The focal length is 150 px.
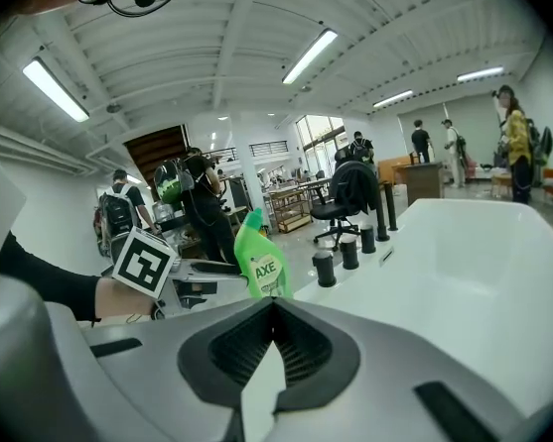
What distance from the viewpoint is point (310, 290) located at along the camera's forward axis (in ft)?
1.176

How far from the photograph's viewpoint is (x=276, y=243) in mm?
2354

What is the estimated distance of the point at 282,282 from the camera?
0.284m

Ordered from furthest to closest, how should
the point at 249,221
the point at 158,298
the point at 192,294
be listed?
the point at 249,221 > the point at 192,294 > the point at 158,298

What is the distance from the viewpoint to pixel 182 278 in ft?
0.569

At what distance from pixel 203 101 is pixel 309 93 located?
2.163m

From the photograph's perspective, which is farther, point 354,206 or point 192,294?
point 354,206

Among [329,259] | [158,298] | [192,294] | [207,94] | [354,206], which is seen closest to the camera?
[158,298]

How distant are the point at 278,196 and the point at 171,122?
2.493 m

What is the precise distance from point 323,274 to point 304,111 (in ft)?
14.282

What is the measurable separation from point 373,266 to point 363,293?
0.369ft

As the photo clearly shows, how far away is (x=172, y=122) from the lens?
2.162m

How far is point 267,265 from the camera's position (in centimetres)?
26.6

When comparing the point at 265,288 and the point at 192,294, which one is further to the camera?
the point at 265,288

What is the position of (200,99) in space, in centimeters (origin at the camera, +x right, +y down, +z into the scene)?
(-140.6, -229.0, 219.2)

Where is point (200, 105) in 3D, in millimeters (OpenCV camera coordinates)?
(-1445, -2236, 2297)

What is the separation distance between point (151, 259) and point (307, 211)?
3.198m

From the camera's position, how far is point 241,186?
10.735 ft

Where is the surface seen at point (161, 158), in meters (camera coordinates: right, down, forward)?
(-2.729, -1.530, 2.916)

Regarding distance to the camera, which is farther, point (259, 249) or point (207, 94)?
point (207, 94)

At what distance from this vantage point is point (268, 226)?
117.49 inches

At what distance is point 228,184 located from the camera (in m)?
3.150

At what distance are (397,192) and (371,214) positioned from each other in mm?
1901
